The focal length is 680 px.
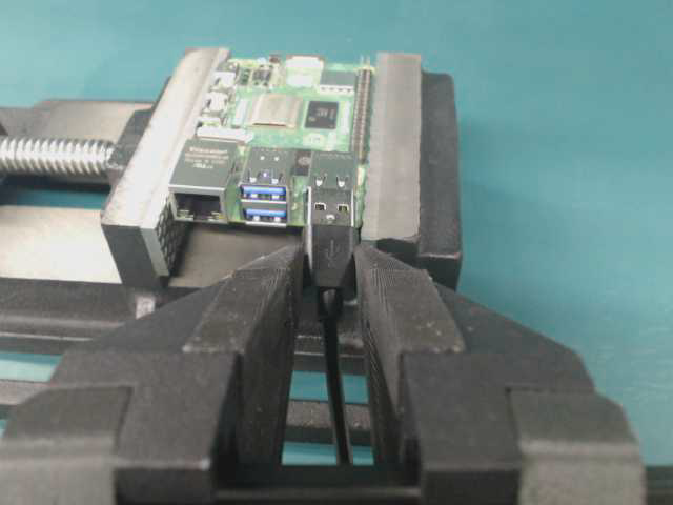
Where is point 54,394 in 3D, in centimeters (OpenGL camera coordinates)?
(-3.1, -1.5, -7.7)

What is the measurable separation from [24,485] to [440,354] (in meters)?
0.050

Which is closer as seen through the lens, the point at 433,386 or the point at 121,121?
the point at 433,386

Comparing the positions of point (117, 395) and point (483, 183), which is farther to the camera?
point (483, 183)

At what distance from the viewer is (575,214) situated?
27.5cm

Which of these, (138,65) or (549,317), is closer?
(549,317)

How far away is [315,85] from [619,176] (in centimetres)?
14.1

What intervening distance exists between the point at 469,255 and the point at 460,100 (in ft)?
0.316

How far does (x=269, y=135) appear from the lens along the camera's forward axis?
21.5 cm

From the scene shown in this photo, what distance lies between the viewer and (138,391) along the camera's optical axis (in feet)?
0.257

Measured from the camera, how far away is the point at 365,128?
0.718 ft

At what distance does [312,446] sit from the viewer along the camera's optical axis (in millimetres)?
208

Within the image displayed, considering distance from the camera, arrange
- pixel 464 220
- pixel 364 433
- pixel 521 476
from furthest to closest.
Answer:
1. pixel 464 220
2. pixel 364 433
3. pixel 521 476

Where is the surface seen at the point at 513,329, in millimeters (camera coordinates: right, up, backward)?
(26, -10, -97)

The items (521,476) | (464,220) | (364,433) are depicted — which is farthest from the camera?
(464,220)

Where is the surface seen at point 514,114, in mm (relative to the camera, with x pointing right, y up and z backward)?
(84, 68, -316)

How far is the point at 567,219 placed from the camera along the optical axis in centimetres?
27.3

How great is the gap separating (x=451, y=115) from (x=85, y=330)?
142mm

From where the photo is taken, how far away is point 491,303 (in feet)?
0.805

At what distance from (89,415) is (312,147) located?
15.0cm

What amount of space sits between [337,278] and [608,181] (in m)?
0.171

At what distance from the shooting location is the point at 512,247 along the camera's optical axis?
0.263m

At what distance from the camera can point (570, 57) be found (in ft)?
1.138
